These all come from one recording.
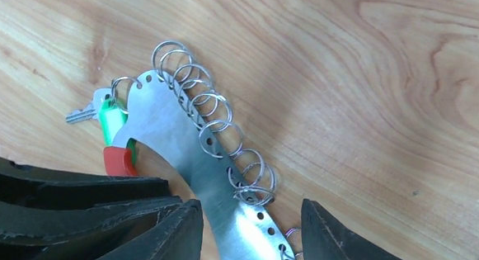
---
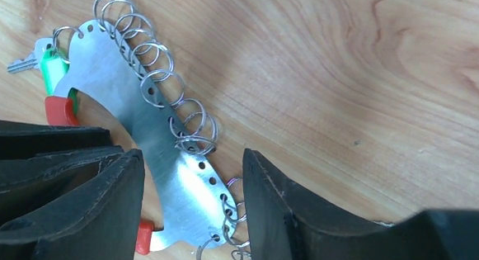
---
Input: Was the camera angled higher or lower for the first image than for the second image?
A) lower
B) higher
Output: B) higher
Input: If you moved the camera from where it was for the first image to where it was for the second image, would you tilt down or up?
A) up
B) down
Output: B) down
